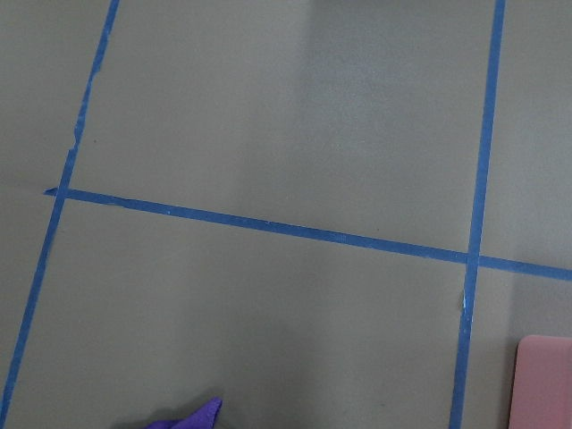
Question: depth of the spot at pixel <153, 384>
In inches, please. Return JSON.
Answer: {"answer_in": 14.7}

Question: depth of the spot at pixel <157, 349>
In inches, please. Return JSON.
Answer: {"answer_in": 14.9}

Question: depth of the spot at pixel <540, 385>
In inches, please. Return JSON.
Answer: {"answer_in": 12.0}

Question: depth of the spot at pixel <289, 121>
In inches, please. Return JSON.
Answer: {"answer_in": 16.0}

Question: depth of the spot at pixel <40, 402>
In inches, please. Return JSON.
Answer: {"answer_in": 14.8}

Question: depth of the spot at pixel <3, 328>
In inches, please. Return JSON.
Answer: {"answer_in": 15.4}

